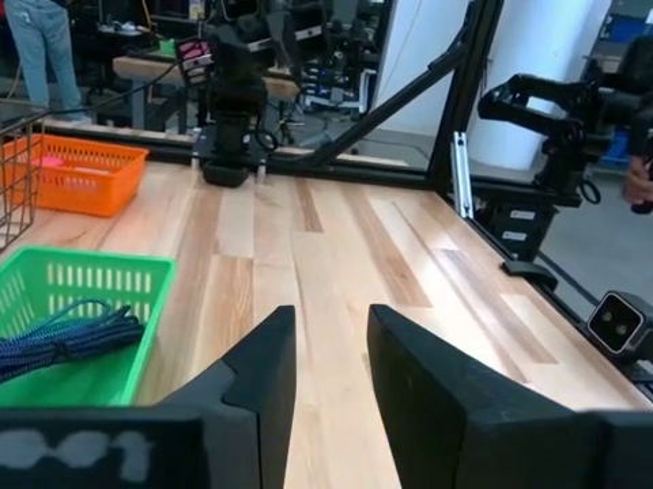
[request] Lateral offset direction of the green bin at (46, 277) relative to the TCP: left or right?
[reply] left
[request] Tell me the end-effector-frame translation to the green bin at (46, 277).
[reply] Left 19.5 cm, down 7.5 cm and forward 19.8 cm
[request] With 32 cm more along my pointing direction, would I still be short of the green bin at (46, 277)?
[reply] Nope
